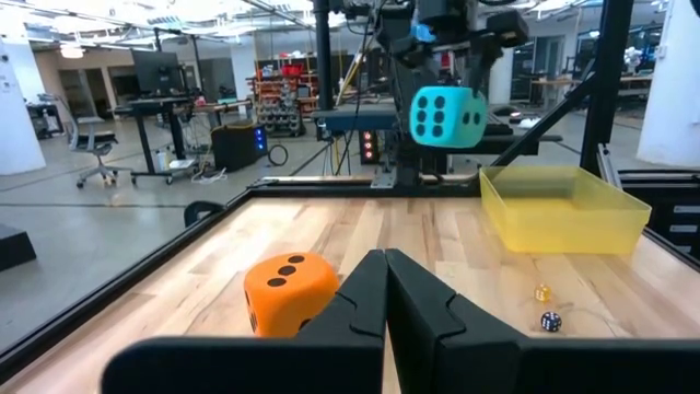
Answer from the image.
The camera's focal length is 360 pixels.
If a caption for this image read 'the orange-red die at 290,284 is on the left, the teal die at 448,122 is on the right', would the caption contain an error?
No

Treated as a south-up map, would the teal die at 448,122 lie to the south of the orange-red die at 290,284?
Yes

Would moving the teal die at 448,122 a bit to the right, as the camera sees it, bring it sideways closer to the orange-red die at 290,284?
No

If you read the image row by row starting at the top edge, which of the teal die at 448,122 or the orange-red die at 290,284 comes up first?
The teal die

